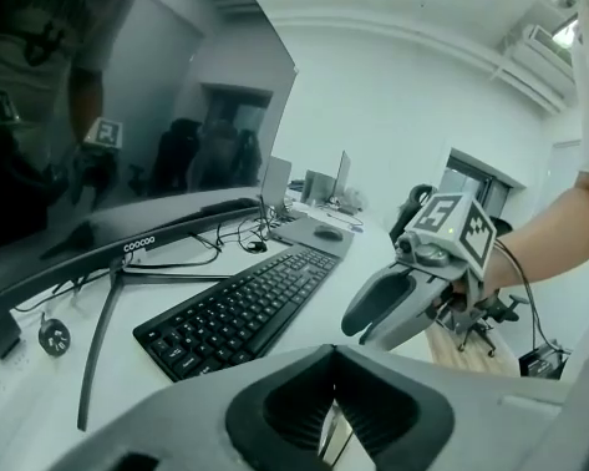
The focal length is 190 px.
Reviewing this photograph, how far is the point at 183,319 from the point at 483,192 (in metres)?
3.154

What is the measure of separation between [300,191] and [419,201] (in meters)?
1.379

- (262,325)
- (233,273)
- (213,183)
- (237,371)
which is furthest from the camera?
(233,273)

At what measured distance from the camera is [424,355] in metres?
0.238

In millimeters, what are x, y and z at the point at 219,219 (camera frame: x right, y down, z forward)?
(-141, -30, 356)

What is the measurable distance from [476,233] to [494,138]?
2.742 meters

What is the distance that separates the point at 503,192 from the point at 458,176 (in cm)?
73.0

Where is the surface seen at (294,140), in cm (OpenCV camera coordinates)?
(-2.9, -118.7, 226.2)

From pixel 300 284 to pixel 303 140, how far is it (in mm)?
2256

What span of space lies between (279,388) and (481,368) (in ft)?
6.778

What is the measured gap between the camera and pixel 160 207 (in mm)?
224

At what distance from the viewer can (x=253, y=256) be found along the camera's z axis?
47.8cm

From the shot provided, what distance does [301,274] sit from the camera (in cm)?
40.2

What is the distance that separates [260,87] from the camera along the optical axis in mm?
308

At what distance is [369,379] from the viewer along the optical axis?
0.201 feet

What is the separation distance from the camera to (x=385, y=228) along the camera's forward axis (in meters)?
1.353

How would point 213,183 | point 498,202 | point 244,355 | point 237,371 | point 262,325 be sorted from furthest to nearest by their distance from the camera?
point 498,202
point 213,183
point 262,325
point 244,355
point 237,371

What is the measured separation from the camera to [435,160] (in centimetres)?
172.0

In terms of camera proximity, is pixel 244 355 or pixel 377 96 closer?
pixel 244 355

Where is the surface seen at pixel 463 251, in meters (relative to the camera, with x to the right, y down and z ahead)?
(0.156, 0.012, 0.131)

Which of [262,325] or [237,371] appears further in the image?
[262,325]

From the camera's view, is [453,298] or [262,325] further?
[262,325]

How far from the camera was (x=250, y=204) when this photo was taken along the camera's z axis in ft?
1.480
